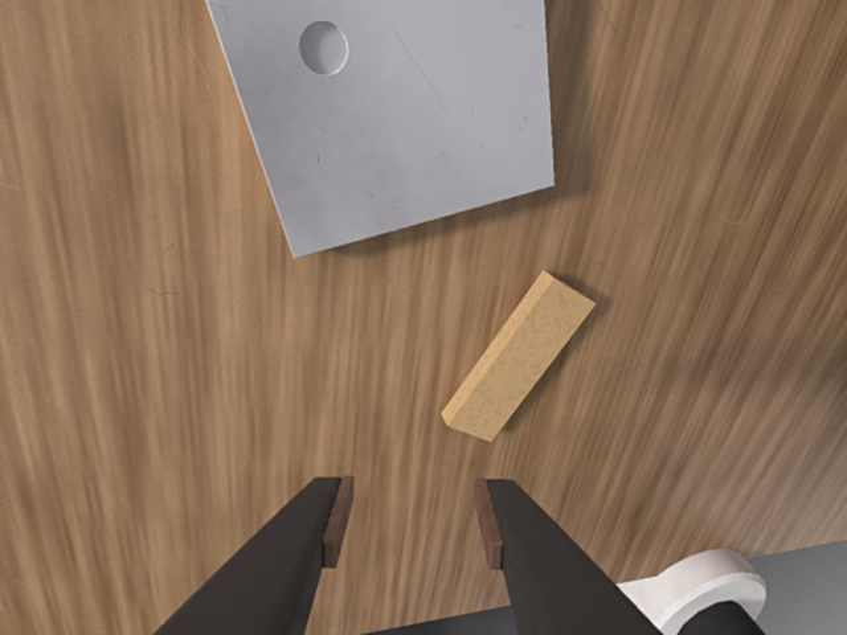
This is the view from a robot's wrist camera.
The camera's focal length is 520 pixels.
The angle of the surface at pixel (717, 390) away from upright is 90 deg.
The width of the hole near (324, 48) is 0.5 inches.
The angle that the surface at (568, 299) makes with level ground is 0 deg.
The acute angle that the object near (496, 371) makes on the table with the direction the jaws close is 58 deg.
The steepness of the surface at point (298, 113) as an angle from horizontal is 0 deg.
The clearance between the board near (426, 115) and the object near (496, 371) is 1.4 inches.
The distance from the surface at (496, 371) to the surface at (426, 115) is 3.9 inches.
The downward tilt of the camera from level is 58 deg.
